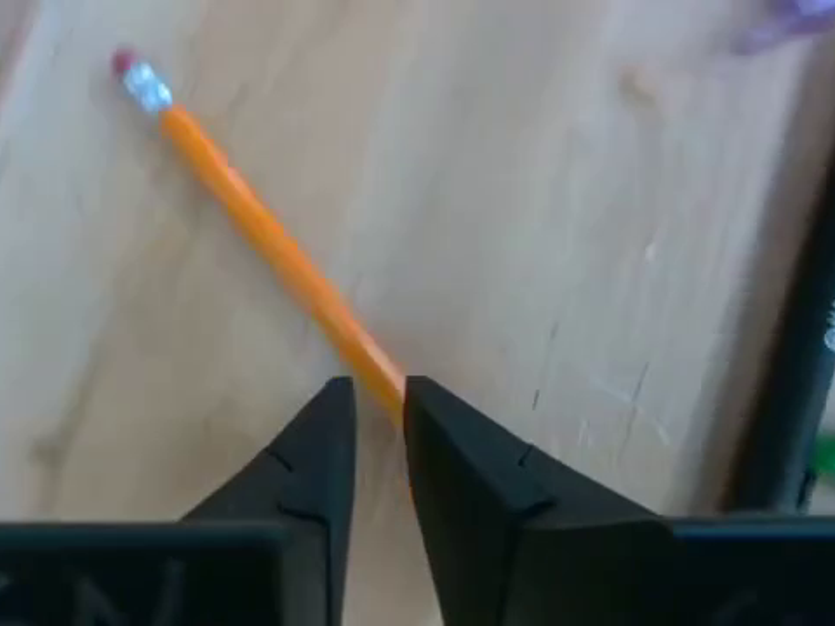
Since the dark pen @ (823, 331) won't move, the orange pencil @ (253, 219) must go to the right in the image to meet it.
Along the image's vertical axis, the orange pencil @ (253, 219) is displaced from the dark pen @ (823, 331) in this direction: up.
